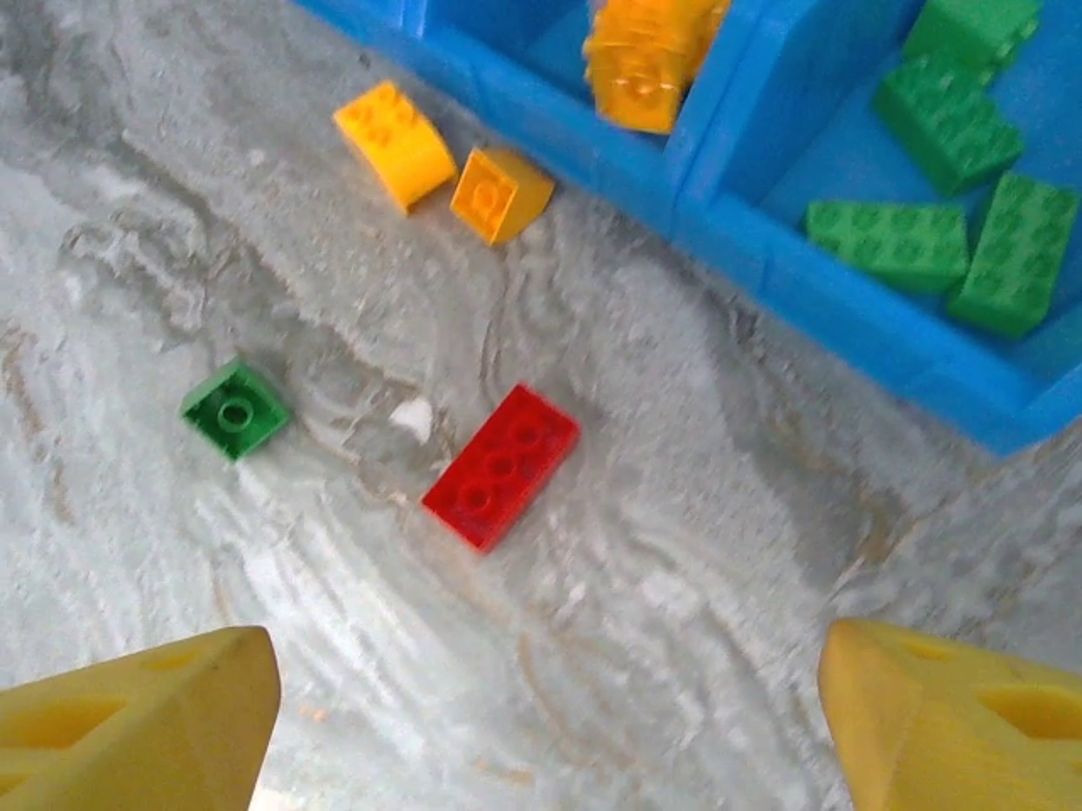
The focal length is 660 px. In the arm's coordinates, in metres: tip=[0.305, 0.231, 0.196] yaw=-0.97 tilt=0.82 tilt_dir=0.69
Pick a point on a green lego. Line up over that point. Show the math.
Green lego: at (234, 409)
Going straight down, the gripper lands at: (594, 663)
Gap right in the picture ≈ -0.152 m
Gap up in the picture ≈ 0.107 m
Picture right, in the arm's axes = (cos(yaw), sin(yaw)) = (cos(-0.97), sin(-0.97)) = (0.565, -0.825)
Picture up, in the arm's axes = (-sin(yaw), cos(yaw)) = (0.825, 0.565)
Move = gap right * picture right + gap up * picture up = -0.152 * (0.565, -0.825) + 0.107 * (0.825, 0.565) = (0.002, 0.186) m
New position = tip + move = (0.305, 0.231) + (0.002, 0.186) = (0.307, 0.417) m
Distance to move = sqrt(0.002^2 + 0.186^2) = 0.186 m
Lined up before moving (within 0.02 m)? 0.186 >= 0.02, so no
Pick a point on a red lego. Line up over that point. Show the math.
Red lego: at (519, 446)
Going straight down, the gripper lands at: (594, 663)
Gap right in the picture ≈ -0.025 m
Gap up in the picture ≈ 0.082 m
Picture right, in the arm's axes = (cos(yaw), sin(yaw)) = (cos(-0.97), sin(-0.97)) = (0.565, -0.825)
Picture up, in the arm's axes = (-sin(yaw), cos(yaw)) = (0.825, 0.565)
Move = gap right * picture right + gap up * picture up = -0.025 * (0.565, -0.825) + 0.082 * (0.825, 0.565) = (0.054, 0.067) m
New position = tip + move = (0.305, 0.231) + (0.054, 0.067) = (0.359, 0.298) m
Distance to move = sqrt(0.054^2 + 0.067^2) = 0.086 m
Lined up before moving (within 0.02 m)? 0.086 >= 0.02, so no
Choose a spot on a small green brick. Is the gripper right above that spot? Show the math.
Small green brick: at (983, 34)
Going straight down, the gripper lands at: (594, 663)
Gap right in the picture ≈ 0.185 m
Gap up in the picture ≈ 0.255 m
Picture right, in the arm's axes = (cos(yaw), sin(yaw)) = (cos(-0.97), sin(-0.97)) = (0.565, -0.825)
Picture up, in the arm's axes = (-sin(yaw), cos(yaw)) = (0.825, 0.565)
Move = gap right * picture right + gap up * picture up = 0.185 * (0.565, -0.825) + 0.255 * (0.825, 0.565) = (0.315, -0.009) m
New position = tip + move = (0.305, 0.231) + (0.315, -0.009) = (0.620, 0.222) m
Distance to move = sqrt(0.315^2 + (-0.009)^2) = 0.315 m
Lined up (within 0.02 m)? 0.315 >= 0.02, so no
